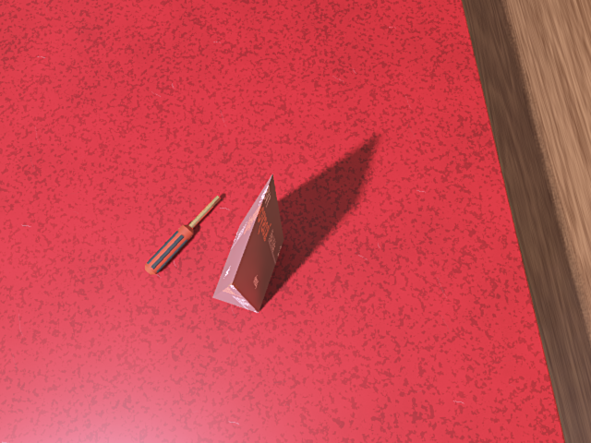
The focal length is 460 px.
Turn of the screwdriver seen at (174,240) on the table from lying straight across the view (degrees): 50°
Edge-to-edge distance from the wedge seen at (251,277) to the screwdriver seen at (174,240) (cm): 2.7 centimeters
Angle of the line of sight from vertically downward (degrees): 17°
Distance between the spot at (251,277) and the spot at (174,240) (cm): 12.0 centimeters
